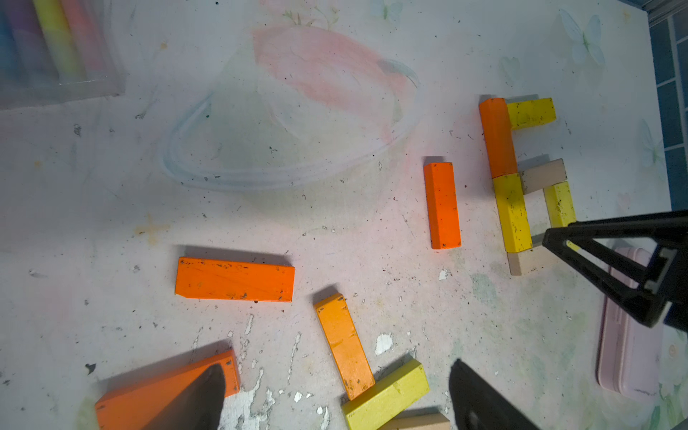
point (294, 343) camera distance: 220 mm
point (435, 146) camera distance: 279 mm
point (506, 212) camera distance: 293 mm
point (310, 182) camera distance: 231 mm
point (331, 350) camera distance: 230 mm
